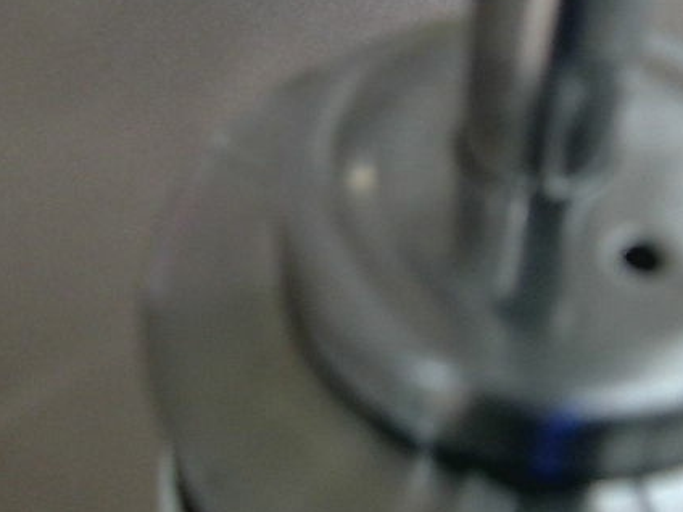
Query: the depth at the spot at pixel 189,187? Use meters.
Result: The spot at pixel 189,187 sits about 0.220 m away.
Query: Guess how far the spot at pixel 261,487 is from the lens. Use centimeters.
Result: That's 11.4 cm.
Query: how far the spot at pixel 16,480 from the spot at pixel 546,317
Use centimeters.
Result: ~21.8 cm
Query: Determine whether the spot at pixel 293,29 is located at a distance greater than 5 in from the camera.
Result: yes
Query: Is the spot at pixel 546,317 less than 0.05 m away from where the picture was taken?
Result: no
